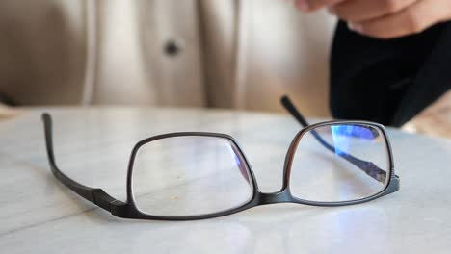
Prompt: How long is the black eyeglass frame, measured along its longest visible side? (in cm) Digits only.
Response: 15.1

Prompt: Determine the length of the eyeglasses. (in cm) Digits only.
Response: 16.6

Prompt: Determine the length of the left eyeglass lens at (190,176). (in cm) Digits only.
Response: 6.0

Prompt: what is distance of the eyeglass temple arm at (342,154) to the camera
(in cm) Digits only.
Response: 42.8

